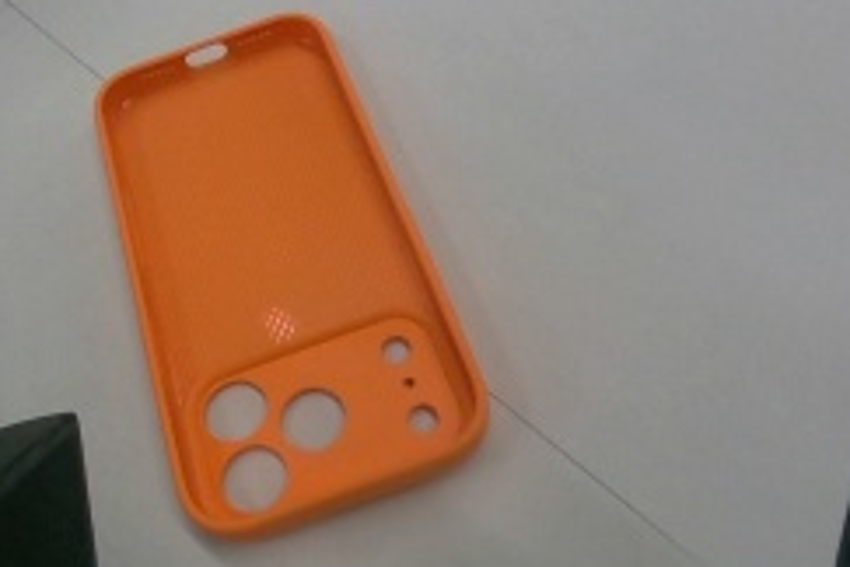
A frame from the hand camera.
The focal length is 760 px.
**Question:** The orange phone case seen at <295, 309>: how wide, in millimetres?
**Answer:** 77 millimetres

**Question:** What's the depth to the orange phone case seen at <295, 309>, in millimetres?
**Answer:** 203 millimetres

